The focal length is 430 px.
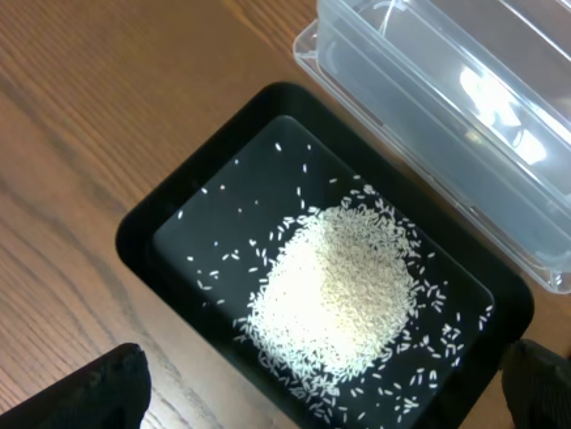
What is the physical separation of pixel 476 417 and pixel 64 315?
12.86 inches

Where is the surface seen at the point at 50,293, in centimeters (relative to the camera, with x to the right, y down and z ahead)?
(-17.6, 6.0, 33.5)

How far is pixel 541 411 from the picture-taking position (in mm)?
77

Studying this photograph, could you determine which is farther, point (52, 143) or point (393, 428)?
point (52, 143)

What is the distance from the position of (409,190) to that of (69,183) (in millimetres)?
276

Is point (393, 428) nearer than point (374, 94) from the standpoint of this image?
Yes

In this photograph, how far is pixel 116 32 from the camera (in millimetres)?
388

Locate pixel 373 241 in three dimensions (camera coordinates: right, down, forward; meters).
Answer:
(0.073, 0.022, 0.348)

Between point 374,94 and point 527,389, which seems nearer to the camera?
point 527,389

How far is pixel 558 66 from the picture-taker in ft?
1.085

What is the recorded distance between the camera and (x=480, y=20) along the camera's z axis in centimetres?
36.1

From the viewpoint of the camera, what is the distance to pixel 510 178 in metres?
0.278

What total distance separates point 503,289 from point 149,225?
0.287 meters

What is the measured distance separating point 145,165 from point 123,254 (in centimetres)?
7.7

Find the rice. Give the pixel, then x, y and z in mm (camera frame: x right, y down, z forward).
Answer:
(333, 292), at (39, 62, 337)

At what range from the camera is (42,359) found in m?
0.324

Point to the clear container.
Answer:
(555, 135)

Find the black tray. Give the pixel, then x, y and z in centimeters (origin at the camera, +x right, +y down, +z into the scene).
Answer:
(165, 233), at (-9.4, 1.5, 34.5)

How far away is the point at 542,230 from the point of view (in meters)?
0.298

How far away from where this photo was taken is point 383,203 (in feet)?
1.168
